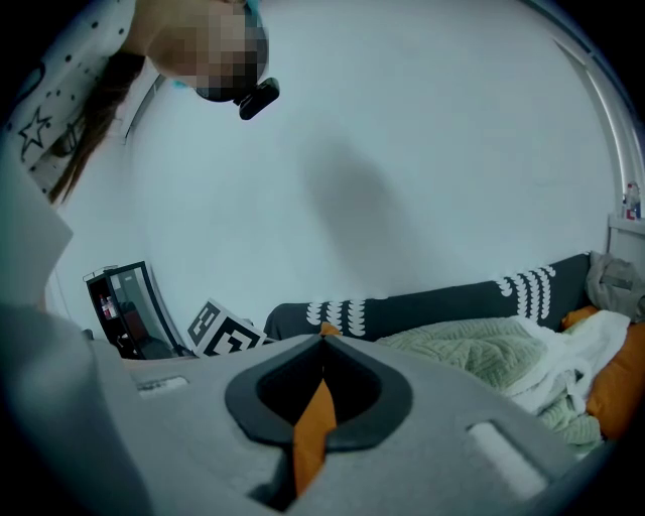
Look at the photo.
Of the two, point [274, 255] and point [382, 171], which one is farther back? point [274, 255]
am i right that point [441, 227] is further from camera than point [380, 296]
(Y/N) N
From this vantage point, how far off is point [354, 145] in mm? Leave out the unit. 362
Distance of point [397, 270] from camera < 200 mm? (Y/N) N
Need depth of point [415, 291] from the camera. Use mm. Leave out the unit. 407
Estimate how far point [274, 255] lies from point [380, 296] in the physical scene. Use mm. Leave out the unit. 370
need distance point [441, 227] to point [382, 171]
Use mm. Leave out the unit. 222
